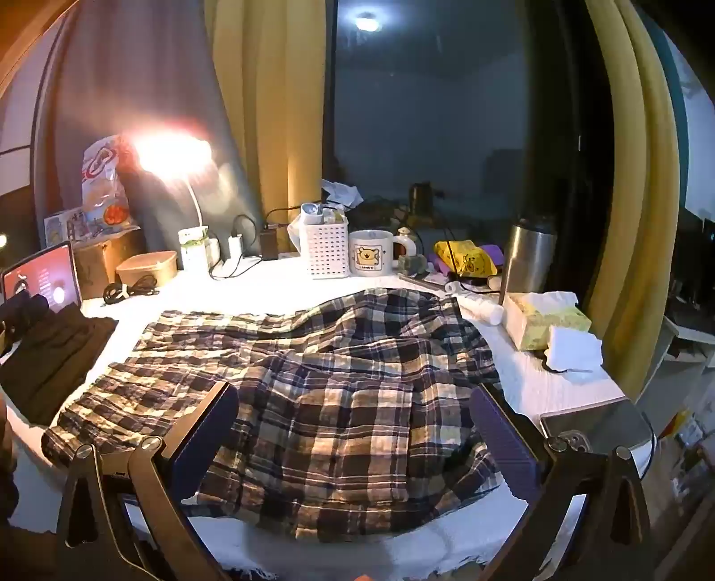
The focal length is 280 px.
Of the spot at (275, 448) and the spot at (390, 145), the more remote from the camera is the spot at (390, 145).
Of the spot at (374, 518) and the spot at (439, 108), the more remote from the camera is the spot at (439, 108).
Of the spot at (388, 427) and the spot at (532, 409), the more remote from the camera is the spot at (532, 409).
